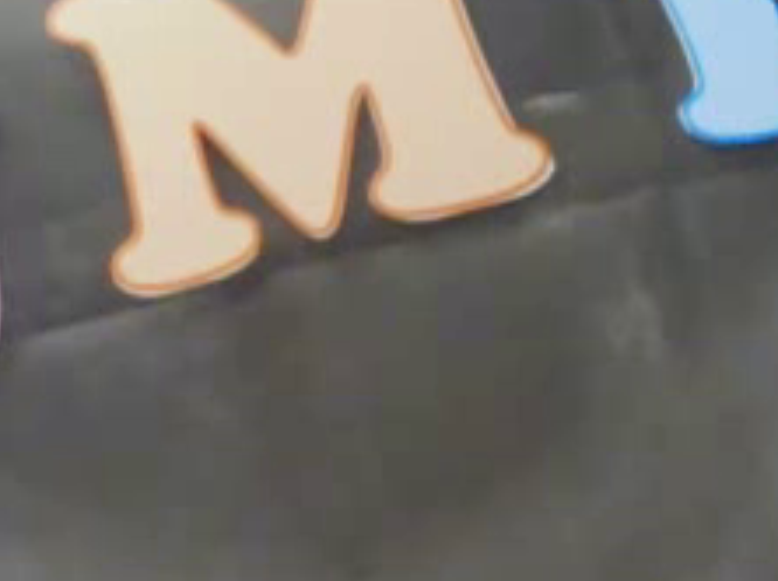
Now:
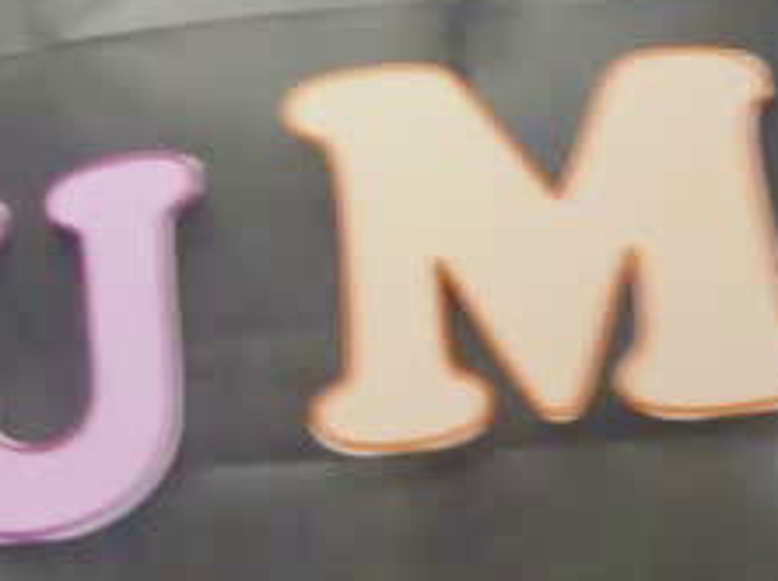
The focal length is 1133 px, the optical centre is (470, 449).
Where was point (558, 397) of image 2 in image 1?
[318, 218]
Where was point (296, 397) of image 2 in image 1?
[94, 261]
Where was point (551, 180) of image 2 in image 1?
[283, 41]
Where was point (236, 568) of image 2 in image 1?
[71, 422]
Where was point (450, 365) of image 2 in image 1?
[220, 207]
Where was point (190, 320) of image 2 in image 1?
out of view
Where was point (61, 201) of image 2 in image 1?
out of view
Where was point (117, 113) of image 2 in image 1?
out of view
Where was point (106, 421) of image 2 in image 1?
out of view
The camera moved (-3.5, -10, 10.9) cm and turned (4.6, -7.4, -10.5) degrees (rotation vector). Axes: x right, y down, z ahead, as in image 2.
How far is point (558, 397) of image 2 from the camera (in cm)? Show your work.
Match in image 1: (318, 218)
Lens distortion: too large to triangulate
Estimated depth: about 77.6 cm
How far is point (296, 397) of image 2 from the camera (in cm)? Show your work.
Match in image 1: (94, 261)
Lens distortion: too large to triangulate
Estimated depth: about 78.9 cm
